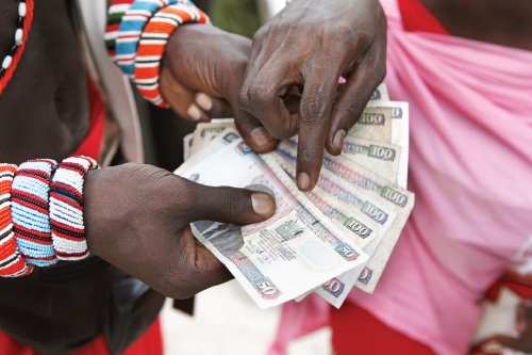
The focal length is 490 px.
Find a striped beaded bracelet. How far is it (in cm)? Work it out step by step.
Position in the image: (69, 208)
Edges: (67, 259), (71, 158)
Size in pixels = sqrt((71 - 67)^2 + (259 - 158)^2) = 101 px
Real size: about 6.6 cm
Distance from the camera = focal length * real size / size in pixels = 490 * 6.6 / 101 = 32.0 cm
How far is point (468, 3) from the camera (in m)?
0.439
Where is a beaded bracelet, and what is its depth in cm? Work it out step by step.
Position in the image: (33, 211)
Edges: (31, 160), (35, 264)
Size in pixels = sqrt((35 - 31)^2 + (264 - 160)^2) = 104 px
Real size: about 6.6 cm
Distance from the camera = focal length * real size / size in pixels = 490 * 6.6 / 104 = 31.1 cm
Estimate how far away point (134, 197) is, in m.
0.332
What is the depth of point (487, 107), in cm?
42.7
